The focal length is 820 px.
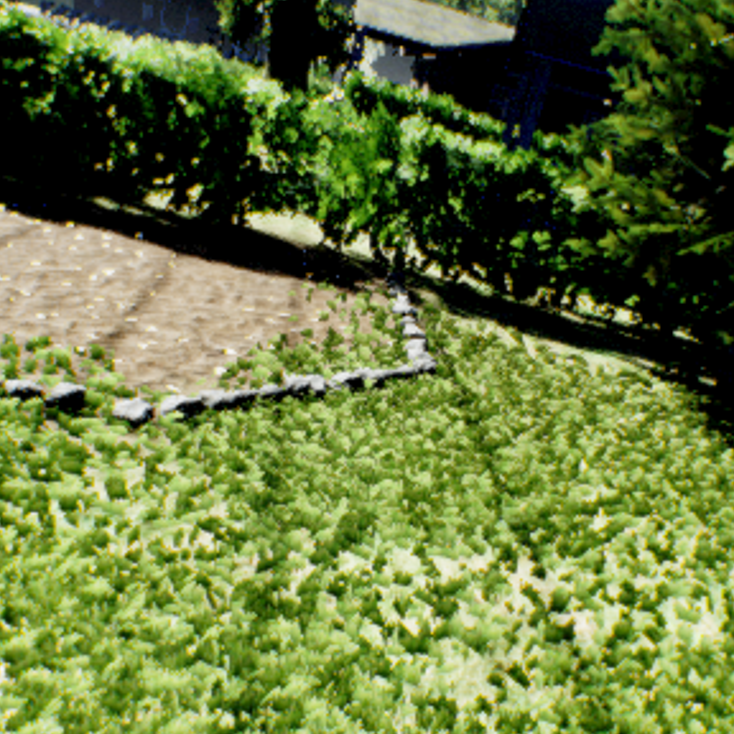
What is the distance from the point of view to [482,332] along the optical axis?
28.7 feet

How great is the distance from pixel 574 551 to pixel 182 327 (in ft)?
11.6

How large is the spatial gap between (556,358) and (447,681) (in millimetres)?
5671

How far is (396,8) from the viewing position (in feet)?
141

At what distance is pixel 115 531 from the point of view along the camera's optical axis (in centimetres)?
369

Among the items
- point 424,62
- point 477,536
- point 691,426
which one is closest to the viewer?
point 477,536

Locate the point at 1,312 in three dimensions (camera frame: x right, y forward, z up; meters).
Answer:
(-2.60, 5.83, 0.39)

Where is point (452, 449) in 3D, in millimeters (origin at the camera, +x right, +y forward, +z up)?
(575, 5457, -559)

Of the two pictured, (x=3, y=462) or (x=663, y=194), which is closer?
(x=3, y=462)

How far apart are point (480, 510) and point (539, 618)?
97 centimetres

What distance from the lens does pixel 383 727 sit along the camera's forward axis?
2.94 metres

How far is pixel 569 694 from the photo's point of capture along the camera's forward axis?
3456 mm

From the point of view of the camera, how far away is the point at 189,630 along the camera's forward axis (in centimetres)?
320

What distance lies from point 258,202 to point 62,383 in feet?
18.4

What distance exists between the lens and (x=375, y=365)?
259 inches

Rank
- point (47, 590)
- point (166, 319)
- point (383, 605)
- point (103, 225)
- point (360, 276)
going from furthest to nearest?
point (360, 276)
point (103, 225)
point (166, 319)
point (383, 605)
point (47, 590)

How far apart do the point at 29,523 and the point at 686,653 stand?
3086 mm

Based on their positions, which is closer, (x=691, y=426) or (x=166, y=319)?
(x=166, y=319)

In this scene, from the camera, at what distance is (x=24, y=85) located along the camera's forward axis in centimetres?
1004

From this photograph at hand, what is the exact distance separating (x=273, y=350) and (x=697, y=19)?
4.93 m

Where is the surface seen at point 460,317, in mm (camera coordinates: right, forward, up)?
(1048, 9143, 551)

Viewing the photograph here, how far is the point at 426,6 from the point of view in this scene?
44.4 metres

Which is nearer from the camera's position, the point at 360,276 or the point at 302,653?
the point at 302,653
